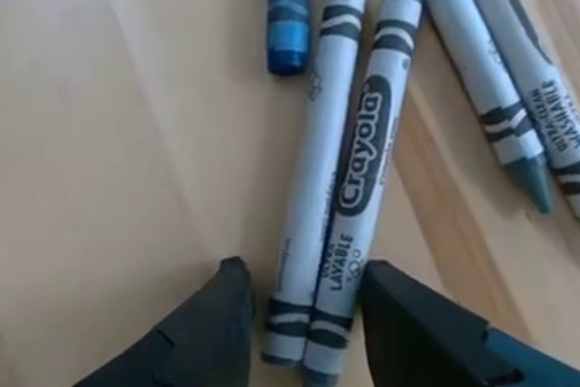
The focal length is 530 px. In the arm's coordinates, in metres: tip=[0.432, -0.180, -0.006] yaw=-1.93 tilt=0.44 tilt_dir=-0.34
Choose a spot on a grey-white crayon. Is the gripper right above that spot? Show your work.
Grey-white crayon: at (579, 170)
Spot straight below the gripper: (311, 283)
Error right in the picture ≈ 0.055 m
Error up in the picture ≈ 0.024 m
Picture right, in the arm's axes = (cos(yaw), sin(yaw)) = (cos(-1.93), sin(-1.93)) = (-0.352, -0.936)
Picture up, in the arm's axes = (-sin(yaw), cos(yaw)) = (0.936, -0.352)
Move = error right · picture right + error up · picture up = 0.055 · (-0.352, -0.936) + 0.024 · (0.936, -0.352) = (0.003, -0.060) m
Goal = tip + move = (0.432, -0.180) + (0.003, -0.060) = (0.435, -0.240) m
Distance to move = √(0.003² + (-0.060)²) = 0.060 m
Lined up (within 0.02 m)? 0.060 ≥ 0.02, so no
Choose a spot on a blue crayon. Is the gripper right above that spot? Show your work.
Blue crayon: at (289, 29)
Spot straight below the gripper: (311, 283)
Error right in the picture ≈ -0.004 m
Error up in the picture ≈ 0.052 m
Picture right, in the arm's axes = (cos(yaw), sin(yaw)) = (cos(-1.93), sin(-1.93)) = (-0.352, -0.936)
Picture up, in the arm's axes = (-sin(yaw), cos(yaw)) = (0.936, -0.352)
Move = error right · picture right + error up · picture up = -0.004 · (-0.352, -0.936) + 0.052 · (0.936, -0.352) = (0.050, -0.015) m
Goal = tip + move = (0.432, -0.180) + (0.050, -0.015) = (0.482, -0.195) m
Distance to move = √(0.050² + (-0.015)²) = 0.052 m
Lined up (within 0.02 m)? 0.052 ≥ 0.02, so no
